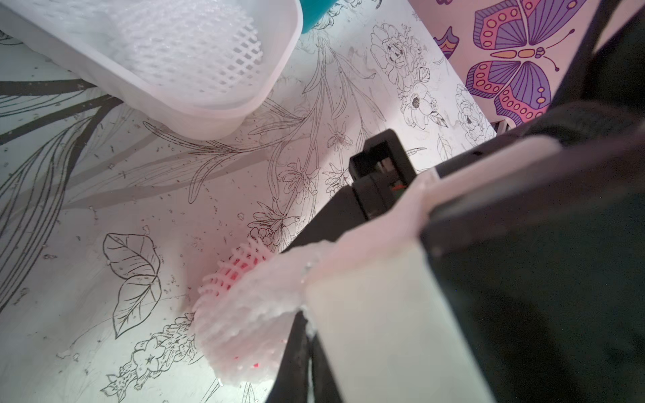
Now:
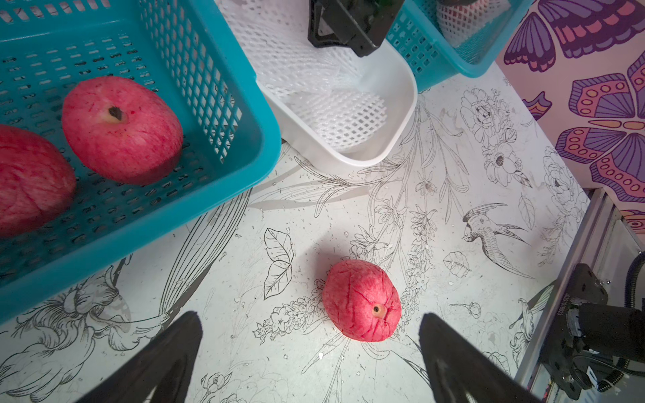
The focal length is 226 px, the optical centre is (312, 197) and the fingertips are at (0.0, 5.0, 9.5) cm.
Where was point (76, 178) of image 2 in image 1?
out of view
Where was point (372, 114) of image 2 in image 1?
[234, 38]
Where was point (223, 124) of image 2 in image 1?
out of view
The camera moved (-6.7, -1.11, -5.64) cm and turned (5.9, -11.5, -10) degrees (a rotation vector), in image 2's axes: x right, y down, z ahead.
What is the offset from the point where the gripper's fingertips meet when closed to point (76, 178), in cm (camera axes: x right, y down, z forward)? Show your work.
In image 1: out of view, so can't triangulate
Estimated depth ≈ 19.3 cm
Right of the camera = (x − centre x) × depth ÷ focal length = (76 − 312) × 19.3 ÷ 226 = -20.2 cm
Down from the camera = (y − centre y) × depth ÷ focal length = (178 − 197) × 19.3 ÷ 226 = -1.6 cm
From the fingertips = (right, down, depth) − fingertips = (-20.2, -1.6, 19.3) − (0.0, 5.0, 9.5) = (-20.2, -6.6, 9.8) cm
If I closed now, would that point be between the fingertips? no
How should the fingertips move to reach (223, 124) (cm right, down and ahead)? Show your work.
In image 1: out of view, so can't triangulate
Estimated depth ≈ 18.7 cm
Right of the camera ≈ -7.3 cm
Down from the camera ≈ -5.7 cm
From the fingertips = (right, down, depth) − fingertips = (-7.3, -5.7, 18.7) − (0.0, 5.0, 9.5) = (-7.3, -10.7, 9.2) cm
If I closed now, would that point be between the fingertips? no
